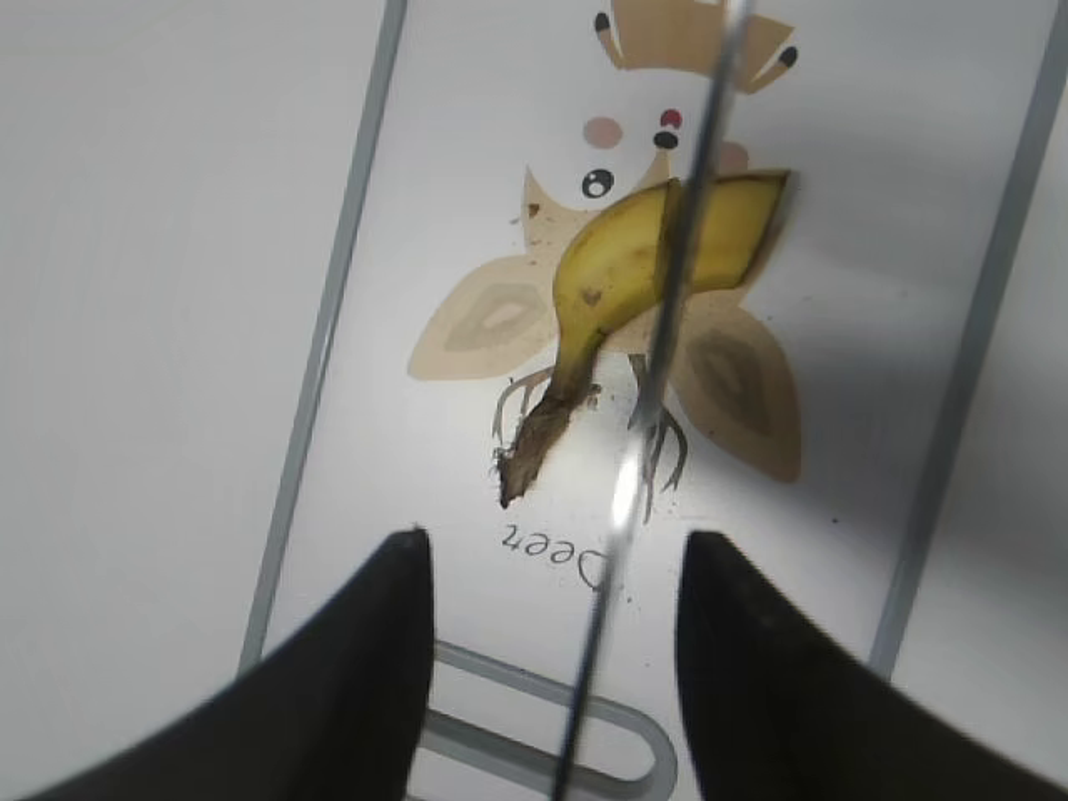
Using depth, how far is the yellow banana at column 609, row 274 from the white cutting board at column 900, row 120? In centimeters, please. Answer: I'd say 10.4 centimetres.
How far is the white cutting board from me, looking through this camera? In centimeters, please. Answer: That's 26.2 centimetres.
